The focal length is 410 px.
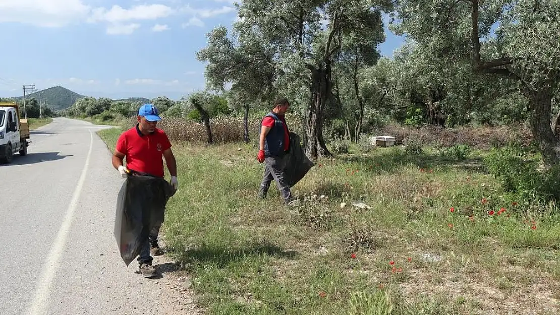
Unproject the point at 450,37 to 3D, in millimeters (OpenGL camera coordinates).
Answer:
(3898, 2749, -9461)

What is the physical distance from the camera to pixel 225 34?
1298 cm

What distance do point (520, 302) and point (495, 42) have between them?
7139mm

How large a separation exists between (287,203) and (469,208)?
2821 millimetres

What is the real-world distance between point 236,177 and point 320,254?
192 inches

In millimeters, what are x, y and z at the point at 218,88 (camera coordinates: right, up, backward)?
(-2125, 2360, -14211)

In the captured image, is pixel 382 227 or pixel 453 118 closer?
pixel 382 227

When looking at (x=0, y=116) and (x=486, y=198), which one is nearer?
(x=486, y=198)

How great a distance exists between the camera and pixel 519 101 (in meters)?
16.5

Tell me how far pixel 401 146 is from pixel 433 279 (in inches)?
577

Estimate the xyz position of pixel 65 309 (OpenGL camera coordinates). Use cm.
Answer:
(-196, -139, -378)

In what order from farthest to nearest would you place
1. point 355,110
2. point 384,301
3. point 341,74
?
point 355,110, point 341,74, point 384,301

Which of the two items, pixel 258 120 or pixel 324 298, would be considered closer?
pixel 324 298

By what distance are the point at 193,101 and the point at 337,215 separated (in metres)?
14.9

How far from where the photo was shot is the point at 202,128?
818 inches

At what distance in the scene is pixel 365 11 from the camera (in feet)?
38.7

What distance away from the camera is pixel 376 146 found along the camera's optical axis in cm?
1786

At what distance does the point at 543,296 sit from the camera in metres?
3.62

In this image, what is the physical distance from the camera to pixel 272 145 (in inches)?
279

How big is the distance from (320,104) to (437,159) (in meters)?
4.16

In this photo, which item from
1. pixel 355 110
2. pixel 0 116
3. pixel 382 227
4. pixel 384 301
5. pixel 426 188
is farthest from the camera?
pixel 355 110

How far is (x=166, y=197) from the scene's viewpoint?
4.89 m

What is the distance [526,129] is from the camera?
16.7m
